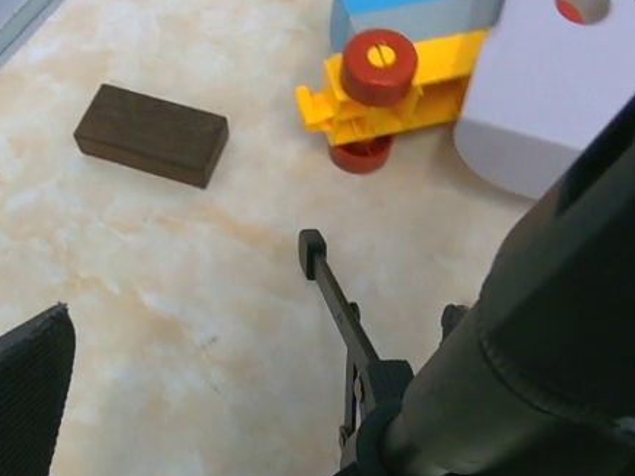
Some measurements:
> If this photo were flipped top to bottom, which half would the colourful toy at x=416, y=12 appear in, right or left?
Right.
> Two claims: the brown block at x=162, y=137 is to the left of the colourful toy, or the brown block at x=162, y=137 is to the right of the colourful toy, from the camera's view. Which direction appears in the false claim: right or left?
Right.
